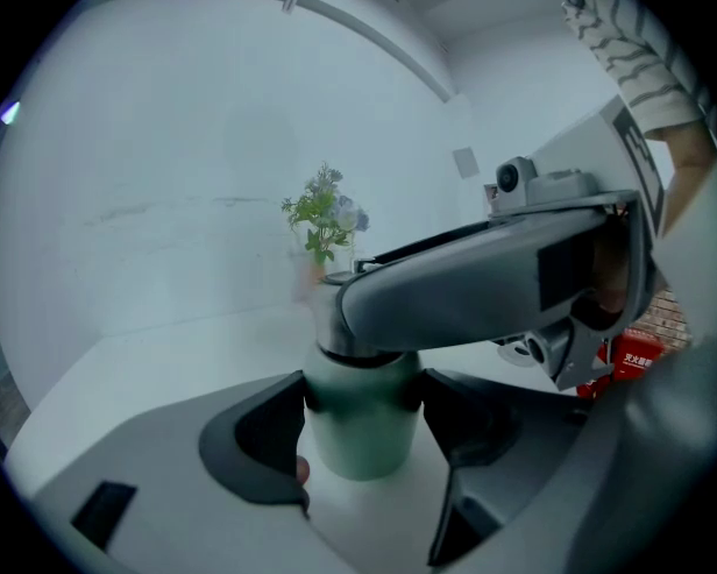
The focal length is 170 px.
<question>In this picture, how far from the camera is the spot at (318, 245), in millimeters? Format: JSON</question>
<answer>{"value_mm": 352}</answer>
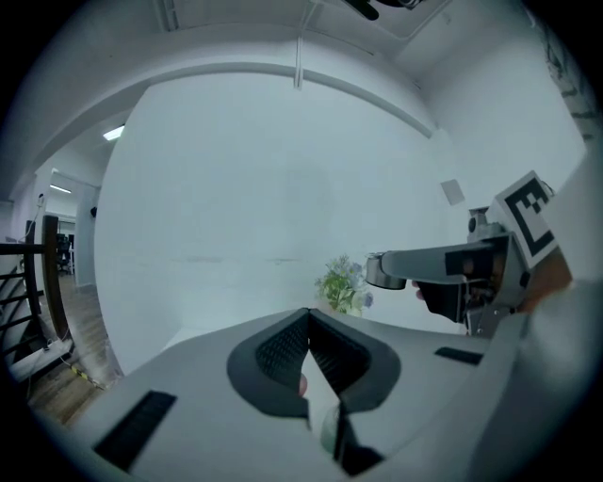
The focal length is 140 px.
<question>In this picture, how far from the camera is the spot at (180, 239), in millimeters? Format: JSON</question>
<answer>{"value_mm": 449}</answer>
